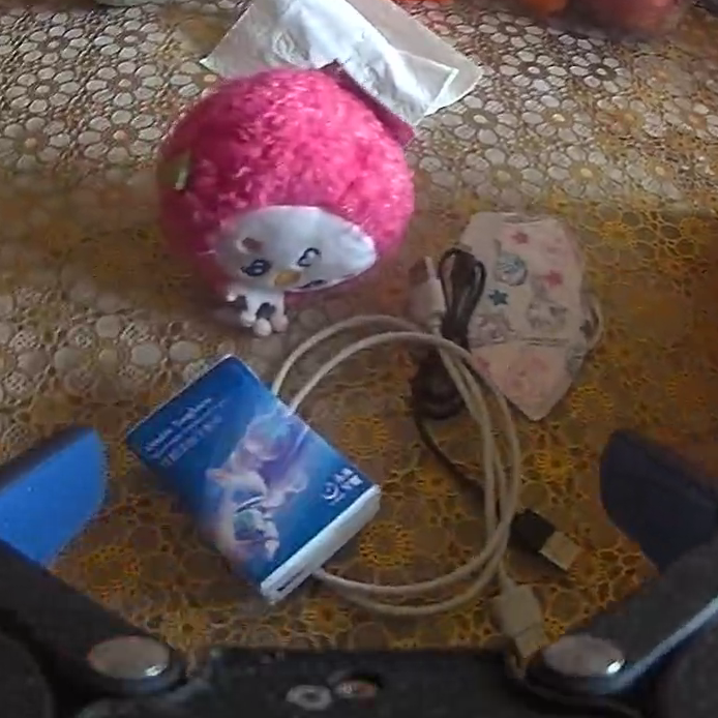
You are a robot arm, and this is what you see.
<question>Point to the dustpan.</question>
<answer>I can't see the dustpan here.</answer>
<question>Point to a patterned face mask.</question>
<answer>(x=531, y=316)</answer>
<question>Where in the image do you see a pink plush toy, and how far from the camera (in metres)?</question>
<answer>(x=288, y=192), 0.270 meters</answer>
